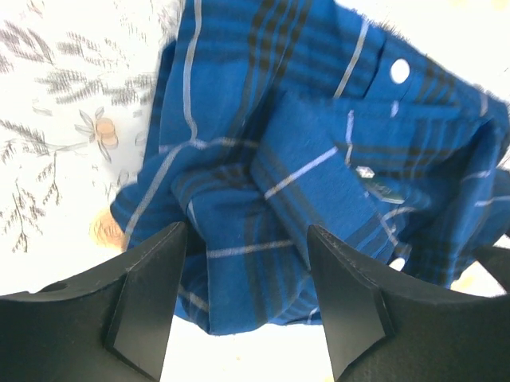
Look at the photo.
range to the plaid cloth at column 285, row 130 (mm) = 174
the white button at column 401, row 69 width (mm) = 13
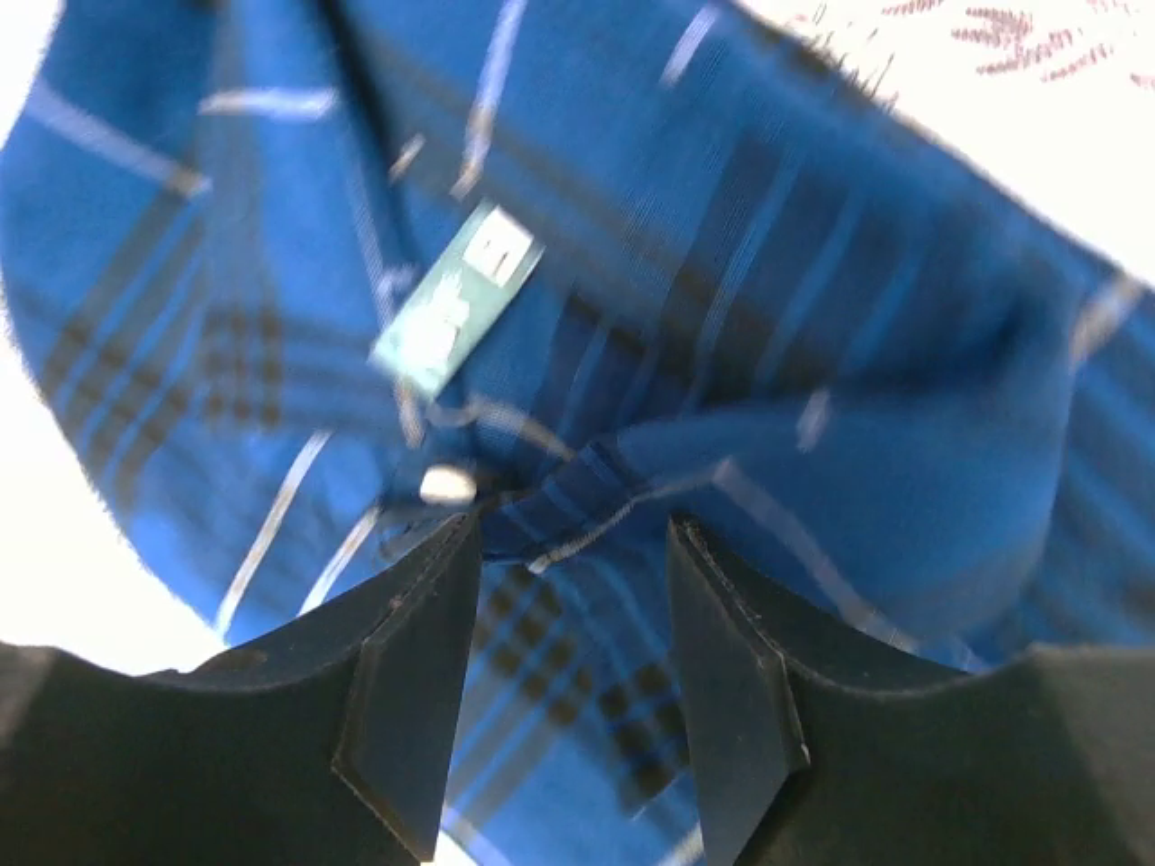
range to the white button at column 446, row 486 (mm) = 157
the small white label at column 498, row 248 width (mm) = 11
